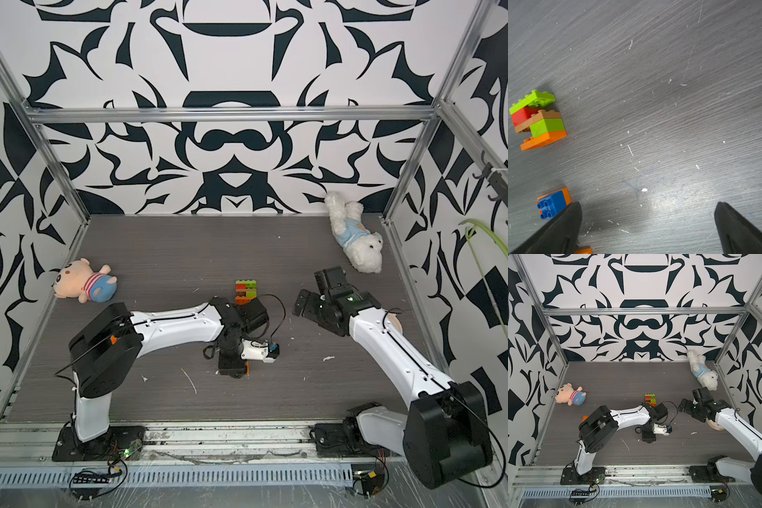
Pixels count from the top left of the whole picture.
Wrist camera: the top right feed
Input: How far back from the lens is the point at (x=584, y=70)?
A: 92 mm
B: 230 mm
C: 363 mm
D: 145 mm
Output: B
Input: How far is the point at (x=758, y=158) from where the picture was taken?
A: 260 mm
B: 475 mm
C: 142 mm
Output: C
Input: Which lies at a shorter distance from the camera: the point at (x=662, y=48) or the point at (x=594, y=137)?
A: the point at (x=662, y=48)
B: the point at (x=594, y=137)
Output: A
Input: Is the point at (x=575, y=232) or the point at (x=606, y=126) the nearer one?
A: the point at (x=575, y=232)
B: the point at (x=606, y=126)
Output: A
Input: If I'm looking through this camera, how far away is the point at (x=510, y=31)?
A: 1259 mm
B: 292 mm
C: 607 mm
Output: B
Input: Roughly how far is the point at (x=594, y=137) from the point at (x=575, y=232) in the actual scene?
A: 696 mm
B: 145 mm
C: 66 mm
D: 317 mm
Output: B
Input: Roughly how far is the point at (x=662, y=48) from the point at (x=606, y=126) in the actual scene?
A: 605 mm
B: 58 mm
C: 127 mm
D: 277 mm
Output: C
